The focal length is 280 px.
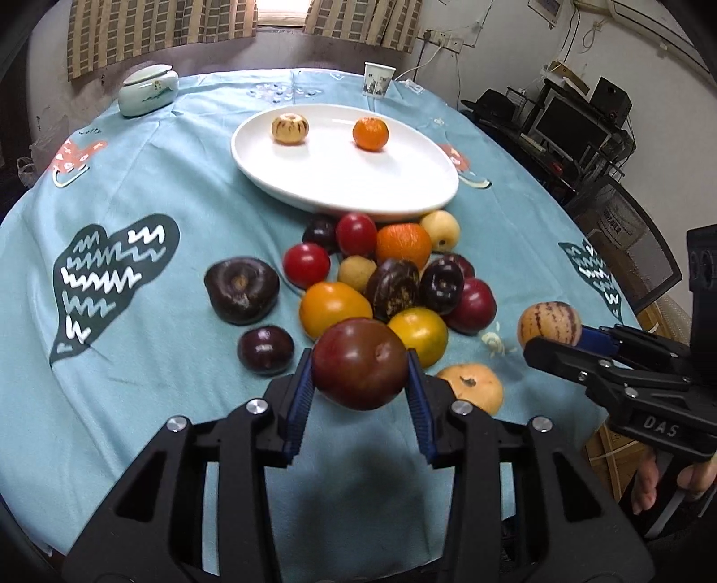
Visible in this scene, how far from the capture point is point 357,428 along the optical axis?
13.9cm

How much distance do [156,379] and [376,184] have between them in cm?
26.7

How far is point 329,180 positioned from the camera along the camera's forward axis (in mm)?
267

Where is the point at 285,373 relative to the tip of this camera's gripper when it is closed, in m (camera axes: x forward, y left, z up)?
(0.020, 0.042, -0.017)

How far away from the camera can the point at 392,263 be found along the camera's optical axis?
17.5 cm

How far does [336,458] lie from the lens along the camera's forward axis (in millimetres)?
125

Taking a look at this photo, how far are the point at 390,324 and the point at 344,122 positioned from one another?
1.050 feet

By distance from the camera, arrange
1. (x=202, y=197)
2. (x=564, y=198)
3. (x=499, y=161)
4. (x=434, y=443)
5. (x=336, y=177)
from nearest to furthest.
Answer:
(x=434, y=443) → (x=202, y=197) → (x=336, y=177) → (x=499, y=161) → (x=564, y=198)

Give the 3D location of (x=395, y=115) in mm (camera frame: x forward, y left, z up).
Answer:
(464, -73, 331)

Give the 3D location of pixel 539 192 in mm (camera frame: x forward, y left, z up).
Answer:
(402, -330, 167)

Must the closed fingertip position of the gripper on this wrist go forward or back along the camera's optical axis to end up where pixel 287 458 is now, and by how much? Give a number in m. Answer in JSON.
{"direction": "back", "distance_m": 0.066}

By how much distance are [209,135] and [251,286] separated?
282 mm

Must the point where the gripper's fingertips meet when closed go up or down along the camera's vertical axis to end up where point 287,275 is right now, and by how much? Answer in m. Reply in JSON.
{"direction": "up", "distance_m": 0.041}

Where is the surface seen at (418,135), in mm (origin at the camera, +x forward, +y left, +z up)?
(340, -85, 208)

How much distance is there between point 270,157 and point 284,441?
287 millimetres

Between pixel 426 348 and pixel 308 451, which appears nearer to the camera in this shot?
pixel 308 451

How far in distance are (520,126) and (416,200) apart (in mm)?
1526

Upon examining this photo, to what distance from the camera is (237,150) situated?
0.23m

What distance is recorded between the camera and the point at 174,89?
1.144ft

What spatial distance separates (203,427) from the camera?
70 mm

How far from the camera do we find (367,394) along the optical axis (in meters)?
0.10

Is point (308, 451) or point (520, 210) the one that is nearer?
point (308, 451)

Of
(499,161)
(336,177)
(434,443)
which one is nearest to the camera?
(434,443)

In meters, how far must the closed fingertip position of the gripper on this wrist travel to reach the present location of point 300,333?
0.05

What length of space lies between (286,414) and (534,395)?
0.19 meters

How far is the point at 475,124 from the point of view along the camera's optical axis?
1150mm

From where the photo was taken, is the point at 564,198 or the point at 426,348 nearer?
the point at 426,348
